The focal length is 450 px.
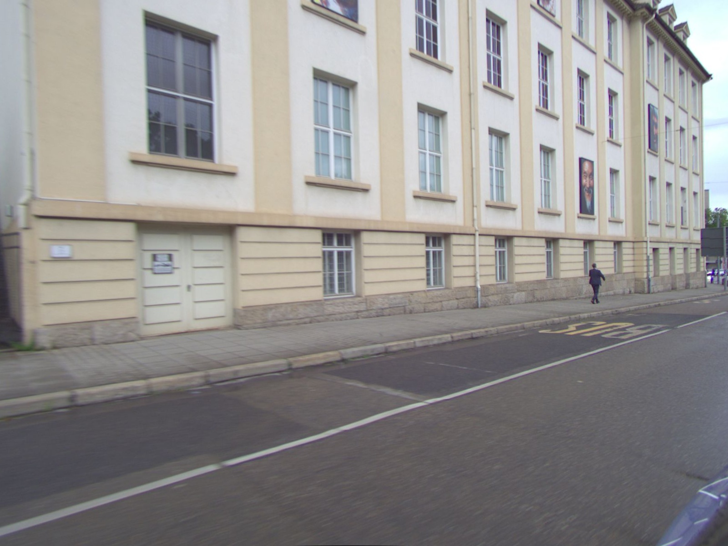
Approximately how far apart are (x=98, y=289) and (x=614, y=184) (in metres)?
29.8

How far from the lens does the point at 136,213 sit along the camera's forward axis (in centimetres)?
925

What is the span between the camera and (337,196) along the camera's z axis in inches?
518

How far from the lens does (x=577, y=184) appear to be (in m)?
24.5

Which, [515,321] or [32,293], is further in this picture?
[515,321]

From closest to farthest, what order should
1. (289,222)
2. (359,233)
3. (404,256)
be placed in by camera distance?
1. (289,222)
2. (359,233)
3. (404,256)

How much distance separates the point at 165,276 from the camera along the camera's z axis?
10058 mm

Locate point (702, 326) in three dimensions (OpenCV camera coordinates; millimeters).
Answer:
(9229, 1397, 12611)

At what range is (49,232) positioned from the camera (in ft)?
27.2

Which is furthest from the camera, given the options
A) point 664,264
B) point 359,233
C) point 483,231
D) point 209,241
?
point 664,264

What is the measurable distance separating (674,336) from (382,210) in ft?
27.2

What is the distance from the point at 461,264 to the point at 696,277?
31.9 m

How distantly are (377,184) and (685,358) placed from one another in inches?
359

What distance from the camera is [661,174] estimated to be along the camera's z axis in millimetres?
32493

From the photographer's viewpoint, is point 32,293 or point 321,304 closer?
point 32,293

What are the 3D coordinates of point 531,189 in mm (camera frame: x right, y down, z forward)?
(7661, -3684, 20891)

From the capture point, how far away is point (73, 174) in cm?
858

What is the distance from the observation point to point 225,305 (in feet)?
36.4

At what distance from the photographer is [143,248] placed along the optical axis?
9748 mm

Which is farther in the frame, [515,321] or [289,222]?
[515,321]

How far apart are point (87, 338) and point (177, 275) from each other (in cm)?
228

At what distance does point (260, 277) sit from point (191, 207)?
7.71 feet

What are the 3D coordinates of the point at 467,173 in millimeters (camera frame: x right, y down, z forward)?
(3977, -3675, 17465)
